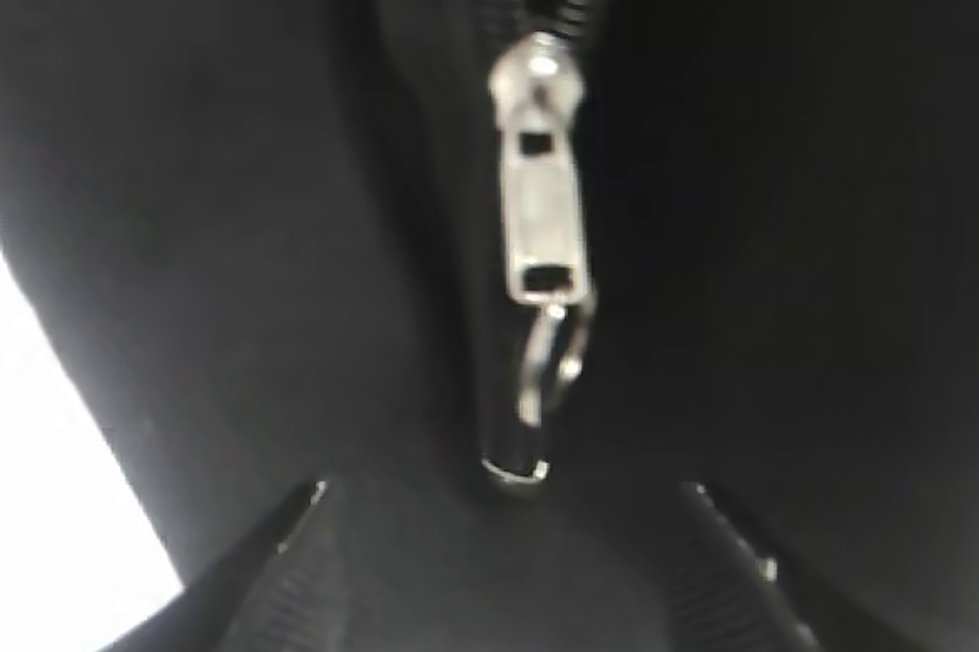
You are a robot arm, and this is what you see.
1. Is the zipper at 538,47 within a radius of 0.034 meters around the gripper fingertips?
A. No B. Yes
A
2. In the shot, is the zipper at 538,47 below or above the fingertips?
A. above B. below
A
